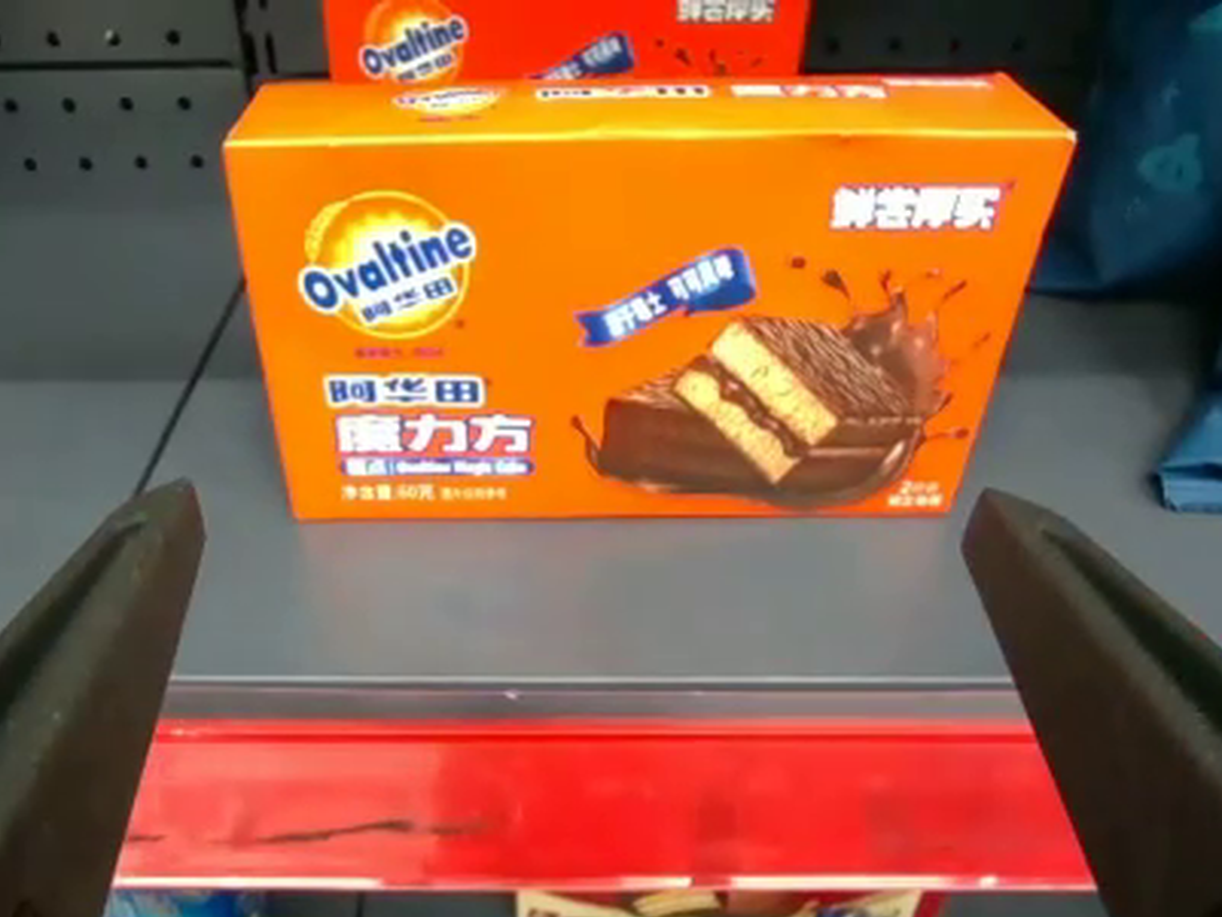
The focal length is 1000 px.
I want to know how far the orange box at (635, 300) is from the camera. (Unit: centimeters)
Somewhere near 23.8 cm.

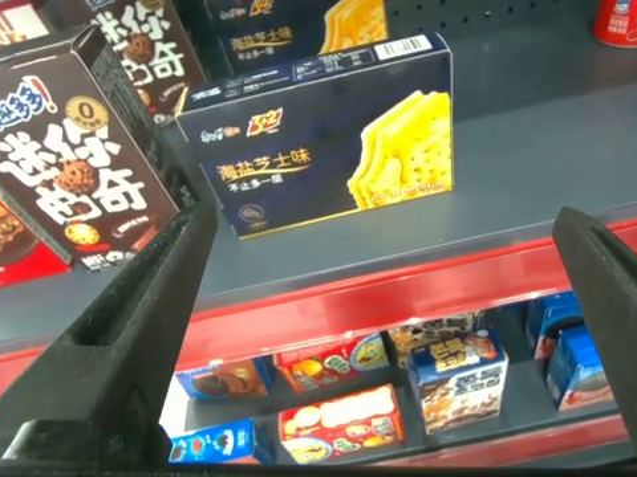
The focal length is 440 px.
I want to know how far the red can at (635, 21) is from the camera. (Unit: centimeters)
Somewhere near 38.2 cm.

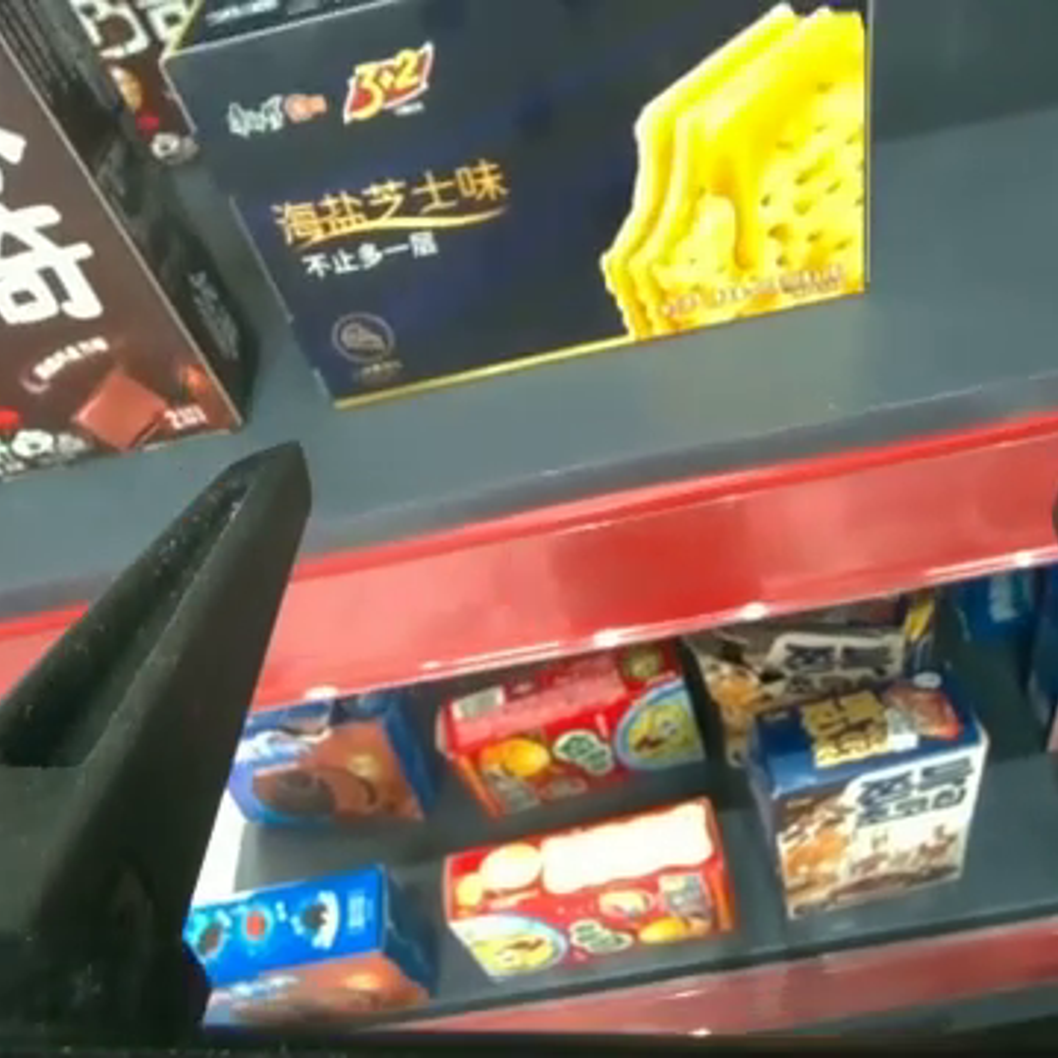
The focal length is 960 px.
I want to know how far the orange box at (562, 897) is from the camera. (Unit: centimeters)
Somewhere near 52.5 cm.

